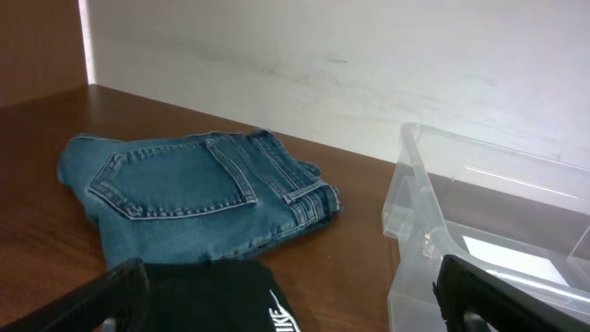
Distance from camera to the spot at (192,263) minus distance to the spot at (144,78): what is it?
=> -381 mm
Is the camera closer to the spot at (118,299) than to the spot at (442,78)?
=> yes
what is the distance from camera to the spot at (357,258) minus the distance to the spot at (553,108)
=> -163 mm
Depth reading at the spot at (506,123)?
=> 548 mm
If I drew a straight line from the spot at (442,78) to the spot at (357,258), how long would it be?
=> 374 mm
